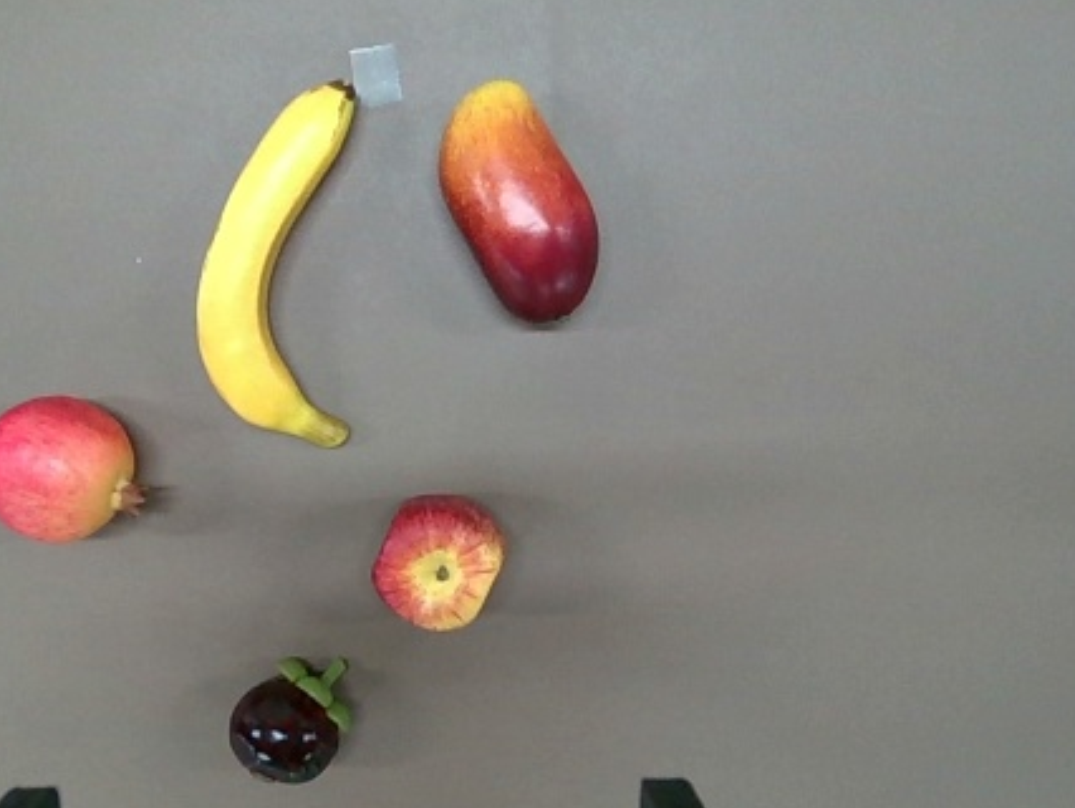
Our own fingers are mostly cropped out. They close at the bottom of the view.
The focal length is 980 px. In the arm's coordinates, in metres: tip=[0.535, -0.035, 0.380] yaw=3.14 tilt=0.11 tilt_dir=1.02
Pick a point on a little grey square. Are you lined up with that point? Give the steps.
Little grey square: at (374, 71)
Going straight down, the gripper lands at: (439, 422)
Offset right in the picture: about -0.030 m
Offset up in the picture: about 0.188 m
Picture right, in the arm's axes = (cos(yaw), sin(yaw)) = (cos(3.14), sin(3.14)) = (-1.000, 0.002)
Picture up, in the arm's axes = (-sin(yaw), cos(yaw)) = (-0.002, -1.000)
Move = offset right * picture right + offset up * picture up = -0.030 * (-1.000, 0.002) + 0.188 * (-0.002, -1.000) = (0.030, -0.188) m
New position = tip + move = (0.535, -0.035) + (0.030, -0.188) = (0.565, -0.223) m
Length of the move = sqrt(0.030^2 + (-0.188)^2) = 0.190 m
Lined up (within 0.02 m)? 0.190 >= 0.02, so no
